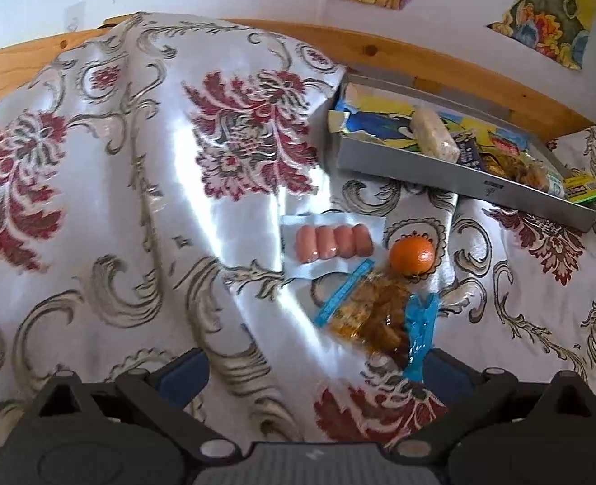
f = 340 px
nearest to cam (pixel 358,263|pixel 561,148) - Pixel 358,263.
measured distance pixel 98,324 to pixel 358,263 - 19.5 cm.
estimated depth of pixel 249,300 - 22.0 cm.
